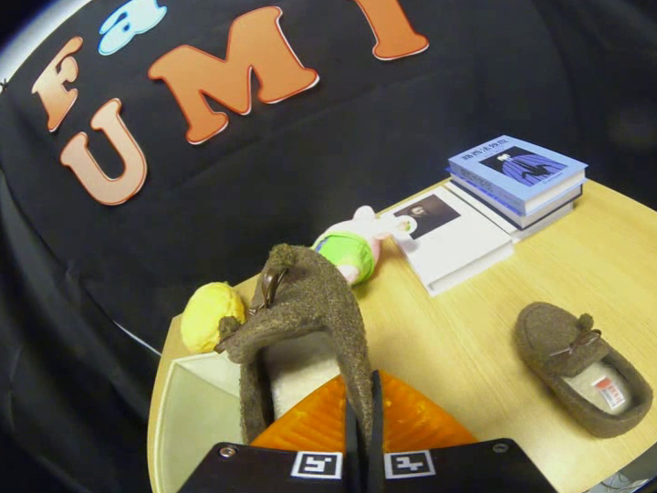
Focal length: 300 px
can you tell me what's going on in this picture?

a gripper with orange fingers is at a brown shoe on a table, with another matching shoe, some books, a soft toy and a yellow round object around it, and big letters on a black cloth behind.

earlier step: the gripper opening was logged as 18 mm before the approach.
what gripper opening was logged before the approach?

it was logged as 18 mm.

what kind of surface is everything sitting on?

it's a light wood-coloured tabletop.

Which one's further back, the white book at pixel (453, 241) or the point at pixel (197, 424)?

white book

